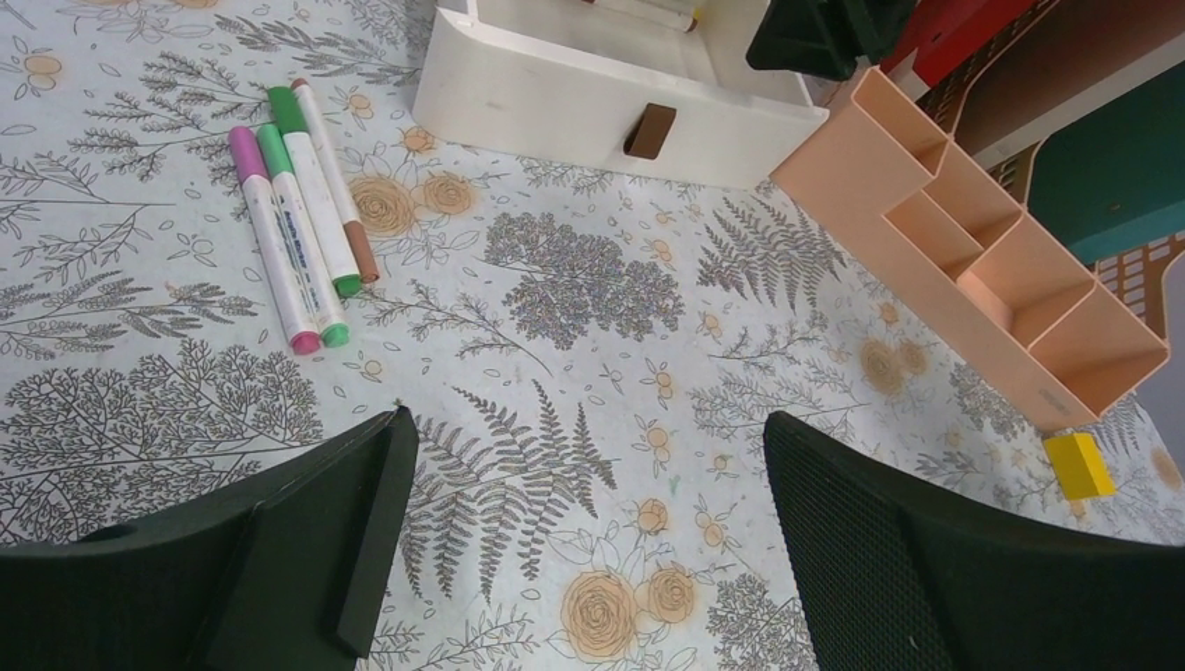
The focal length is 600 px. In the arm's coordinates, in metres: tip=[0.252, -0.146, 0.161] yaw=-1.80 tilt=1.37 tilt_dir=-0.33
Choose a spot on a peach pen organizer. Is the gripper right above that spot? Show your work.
Peach pen organizer: at (978, 252)
Going straight down, the gripper lands at: (447, 521)
Gap right in the picture ≈ 0.370 m
Gap up in the picture ≈ 0.218 m
Picture right, in the arm's axes = (cos(yaw), sin(yaw)) = (cos(-1.80), sin(-1.80)) = (-0.227, -0.974)
Picture up, in the arm's axes = (-sin(yaw), cos(yaw)) = (0.974, -0.227)
Move = gap right × picture right + gap up × picture up = 0.370 × (-0.227, -0.974) + 0.218 × (0.974, -0.227) = (0.128, -0.410) m
Goal = tip + move = (0.252, -0.146) + (0.128, -0.410) = (0.380, -0.556) m
Length of the move = √(0.128² + (-0.410)²) = 0.430 m
Lined up (within 0.02 m)? 0.430 ≥ 0.02, so no
